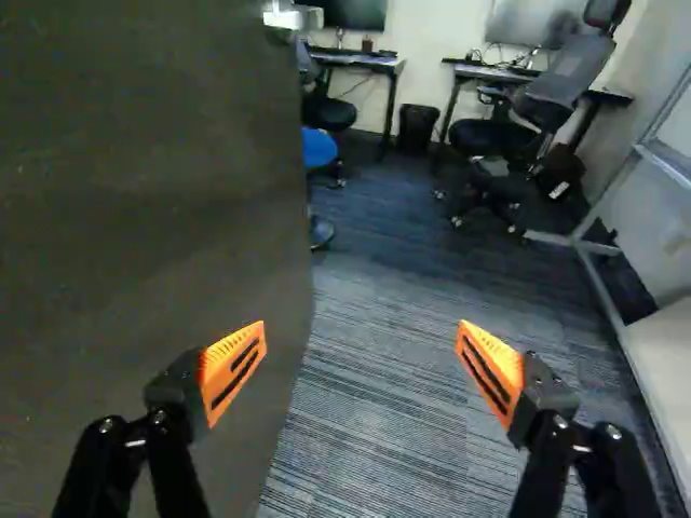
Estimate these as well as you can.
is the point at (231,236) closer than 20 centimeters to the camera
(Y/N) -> N
